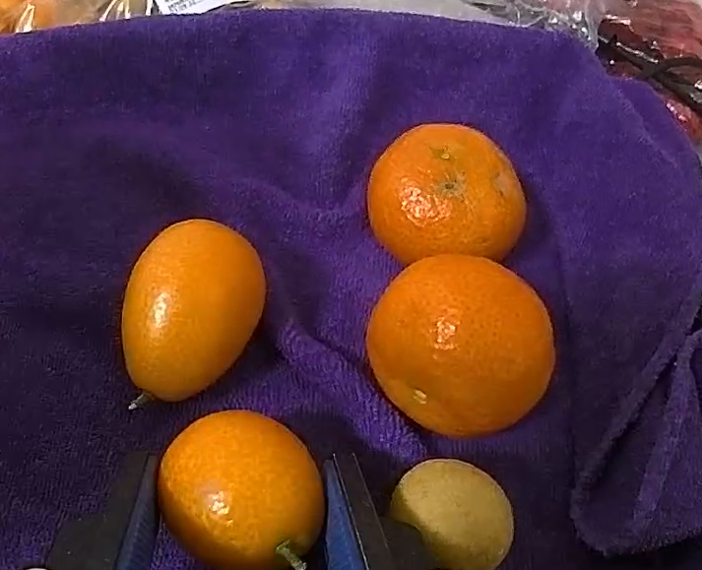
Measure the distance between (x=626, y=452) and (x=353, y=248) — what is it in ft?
0.289

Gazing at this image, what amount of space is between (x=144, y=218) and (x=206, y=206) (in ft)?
0.063

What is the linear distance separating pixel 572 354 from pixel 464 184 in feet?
0.169

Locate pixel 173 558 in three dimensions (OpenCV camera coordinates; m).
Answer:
(-0.036, 0.058, 0.116)

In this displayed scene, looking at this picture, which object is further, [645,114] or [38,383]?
[645,114]

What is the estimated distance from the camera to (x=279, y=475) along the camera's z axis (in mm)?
103

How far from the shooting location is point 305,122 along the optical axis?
0.614 ft

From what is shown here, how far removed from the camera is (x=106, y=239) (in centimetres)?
16.5

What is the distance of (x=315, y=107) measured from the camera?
188mm

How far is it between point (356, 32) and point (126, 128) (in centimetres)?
8.5

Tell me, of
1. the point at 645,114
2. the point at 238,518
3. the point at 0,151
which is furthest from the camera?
the point at 0,151

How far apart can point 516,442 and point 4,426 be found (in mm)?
124

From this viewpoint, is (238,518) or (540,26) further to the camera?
(540,26)

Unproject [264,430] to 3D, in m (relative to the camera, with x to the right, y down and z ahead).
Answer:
(-0.016, 0.027, 0.110)

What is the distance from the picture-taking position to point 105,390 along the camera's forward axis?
138mm

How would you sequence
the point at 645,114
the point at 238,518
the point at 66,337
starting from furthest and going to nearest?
the point at 645,114 → the point at 66,337 → the point at 238,518

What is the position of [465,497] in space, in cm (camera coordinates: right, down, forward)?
(2.2, 3.8, 10.5)

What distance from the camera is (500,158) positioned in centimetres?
15.2

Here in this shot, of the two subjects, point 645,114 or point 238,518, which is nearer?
point 238,518

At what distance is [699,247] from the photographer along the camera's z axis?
0.137m

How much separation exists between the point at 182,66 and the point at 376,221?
9.0 centimetres

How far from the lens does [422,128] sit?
0.157 m

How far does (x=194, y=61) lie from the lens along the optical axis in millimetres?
190
